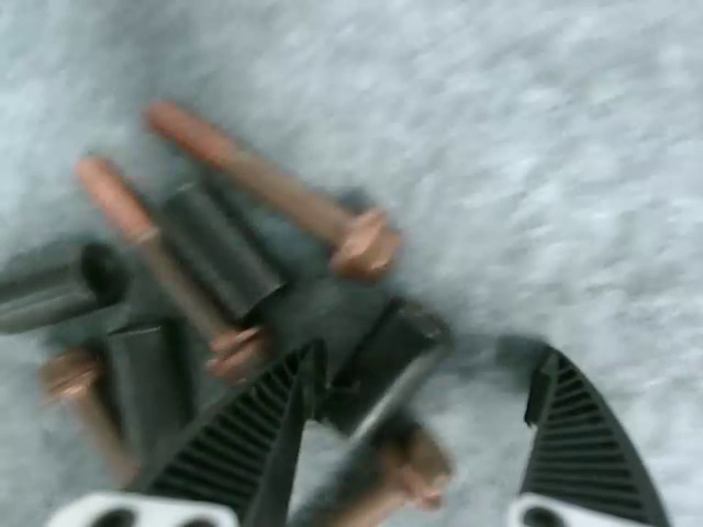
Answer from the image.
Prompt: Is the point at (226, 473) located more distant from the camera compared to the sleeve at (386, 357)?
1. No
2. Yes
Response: 1.

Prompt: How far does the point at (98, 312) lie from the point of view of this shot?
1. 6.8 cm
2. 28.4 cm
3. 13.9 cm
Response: 3.

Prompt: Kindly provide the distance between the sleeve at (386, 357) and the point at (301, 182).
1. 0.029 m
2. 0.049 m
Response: 2.

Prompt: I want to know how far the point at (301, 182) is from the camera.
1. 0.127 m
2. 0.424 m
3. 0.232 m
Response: 1.

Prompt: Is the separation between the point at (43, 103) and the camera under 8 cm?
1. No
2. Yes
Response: 1.

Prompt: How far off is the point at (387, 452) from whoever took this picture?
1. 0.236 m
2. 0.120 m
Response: 2.

